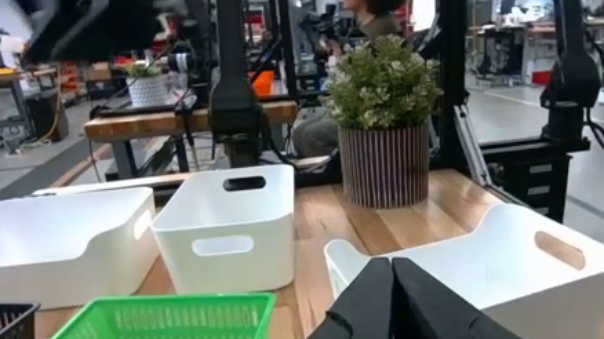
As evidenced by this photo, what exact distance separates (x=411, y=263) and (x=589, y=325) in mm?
302

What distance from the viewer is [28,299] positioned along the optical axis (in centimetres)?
49.5

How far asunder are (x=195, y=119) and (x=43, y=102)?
12.936 feet

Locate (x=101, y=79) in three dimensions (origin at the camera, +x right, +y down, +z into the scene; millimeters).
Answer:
(-2095, -942, 5057)

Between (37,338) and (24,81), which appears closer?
(37,338)

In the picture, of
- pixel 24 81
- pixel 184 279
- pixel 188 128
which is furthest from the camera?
pixel 24 81

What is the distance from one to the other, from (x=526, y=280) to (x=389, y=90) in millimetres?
306

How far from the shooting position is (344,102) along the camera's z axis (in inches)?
24.69

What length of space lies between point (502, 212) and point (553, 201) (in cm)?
49.5

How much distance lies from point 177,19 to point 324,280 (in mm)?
300

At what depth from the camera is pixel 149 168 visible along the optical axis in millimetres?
2039

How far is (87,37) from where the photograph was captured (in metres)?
0.392

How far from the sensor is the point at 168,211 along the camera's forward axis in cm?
52.2

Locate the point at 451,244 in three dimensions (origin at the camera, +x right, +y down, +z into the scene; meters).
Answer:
(0.146, 0.073, 0.418)

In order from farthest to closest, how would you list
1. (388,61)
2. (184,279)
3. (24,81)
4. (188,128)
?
(24,81) > (188,128) > (388,61) > (184,279)

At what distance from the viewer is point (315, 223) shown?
631mm

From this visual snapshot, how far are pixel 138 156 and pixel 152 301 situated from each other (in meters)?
1.631

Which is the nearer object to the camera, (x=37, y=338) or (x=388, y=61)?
(x=37, y=338)

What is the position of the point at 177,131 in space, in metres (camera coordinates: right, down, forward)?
(-0.454, -0.137, 1.732)

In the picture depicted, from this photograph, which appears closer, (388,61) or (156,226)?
(156,226)

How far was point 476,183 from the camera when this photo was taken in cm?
71.3

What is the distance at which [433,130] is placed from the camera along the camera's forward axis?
795mm

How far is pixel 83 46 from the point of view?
39.1 cm
